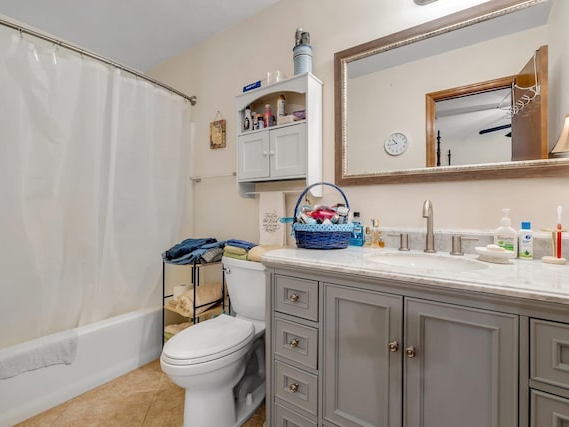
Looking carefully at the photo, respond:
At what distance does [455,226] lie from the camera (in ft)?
4.07

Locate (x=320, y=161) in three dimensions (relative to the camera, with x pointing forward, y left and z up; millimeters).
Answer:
(1627, -213, 307)

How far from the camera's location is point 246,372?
5.07 ft

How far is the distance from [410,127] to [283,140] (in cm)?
68

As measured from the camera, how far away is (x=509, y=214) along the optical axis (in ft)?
3.75

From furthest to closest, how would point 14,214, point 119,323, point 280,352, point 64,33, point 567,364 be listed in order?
point 64,33, point 119,323, point 14,214, point 280,352, point 567,364

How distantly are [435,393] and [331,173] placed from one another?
3.69ft

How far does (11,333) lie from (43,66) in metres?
1.43

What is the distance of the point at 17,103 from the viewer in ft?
4.67

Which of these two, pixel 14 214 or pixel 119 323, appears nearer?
pixel 14 214

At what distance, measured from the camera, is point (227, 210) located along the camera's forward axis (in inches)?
84.4

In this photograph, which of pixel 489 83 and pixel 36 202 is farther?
pixel 36 202

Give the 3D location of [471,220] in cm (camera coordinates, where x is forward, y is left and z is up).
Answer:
(121, -82, -3)

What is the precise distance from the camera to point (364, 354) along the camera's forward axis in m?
0.90

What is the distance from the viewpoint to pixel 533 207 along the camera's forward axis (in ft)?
3.61

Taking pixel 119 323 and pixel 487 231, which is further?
pixel 119 323

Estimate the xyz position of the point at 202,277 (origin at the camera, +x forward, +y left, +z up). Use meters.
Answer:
(2.27, 0.67, -0.53)

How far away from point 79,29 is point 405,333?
2831 millimetres

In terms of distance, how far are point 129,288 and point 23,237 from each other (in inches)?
25.9

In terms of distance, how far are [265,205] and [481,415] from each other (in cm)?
140

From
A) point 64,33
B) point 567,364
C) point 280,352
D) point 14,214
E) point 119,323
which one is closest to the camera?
point 567,364

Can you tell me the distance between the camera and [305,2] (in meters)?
1.70

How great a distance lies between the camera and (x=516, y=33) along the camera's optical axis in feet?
3.67
